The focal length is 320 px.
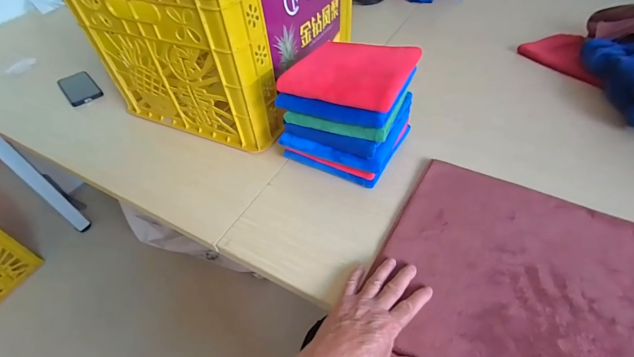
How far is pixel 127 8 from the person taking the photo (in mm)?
504

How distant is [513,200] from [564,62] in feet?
1.602

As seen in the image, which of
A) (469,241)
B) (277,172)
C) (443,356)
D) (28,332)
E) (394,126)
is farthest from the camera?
(28,332)

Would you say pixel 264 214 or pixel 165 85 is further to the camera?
pixel 165 85

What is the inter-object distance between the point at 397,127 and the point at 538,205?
0.235m

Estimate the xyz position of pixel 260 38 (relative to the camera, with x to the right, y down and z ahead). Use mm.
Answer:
(-90, -222, 508)

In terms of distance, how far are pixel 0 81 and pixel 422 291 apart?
1.921 metres

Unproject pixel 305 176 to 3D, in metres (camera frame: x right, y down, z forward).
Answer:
(-0.020, -0.003, 0.549)

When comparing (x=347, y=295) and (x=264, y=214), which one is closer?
(x=347, y=295)

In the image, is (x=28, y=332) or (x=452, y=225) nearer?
(x=452, y=225)

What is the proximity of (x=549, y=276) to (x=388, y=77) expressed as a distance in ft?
1.055

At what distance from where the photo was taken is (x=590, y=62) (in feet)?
2.333

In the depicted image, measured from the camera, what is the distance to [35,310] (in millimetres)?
1449

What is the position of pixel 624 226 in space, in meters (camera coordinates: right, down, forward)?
(0.414, 0.064, 0.437)

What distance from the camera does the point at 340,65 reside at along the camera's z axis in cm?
46.9

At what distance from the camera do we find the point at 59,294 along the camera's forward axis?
1.526 m

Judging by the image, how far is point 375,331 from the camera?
0.342 m

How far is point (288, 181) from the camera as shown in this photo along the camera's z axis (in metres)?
0.551

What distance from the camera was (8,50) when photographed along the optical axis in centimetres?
138.9

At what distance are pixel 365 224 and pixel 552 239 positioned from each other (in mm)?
248

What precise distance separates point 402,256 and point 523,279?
14.4 cm

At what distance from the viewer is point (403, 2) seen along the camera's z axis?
116.2cm

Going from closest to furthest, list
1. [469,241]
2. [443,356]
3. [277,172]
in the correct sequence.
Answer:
1. [443,356]
2. [469,241]
3. [277,172]
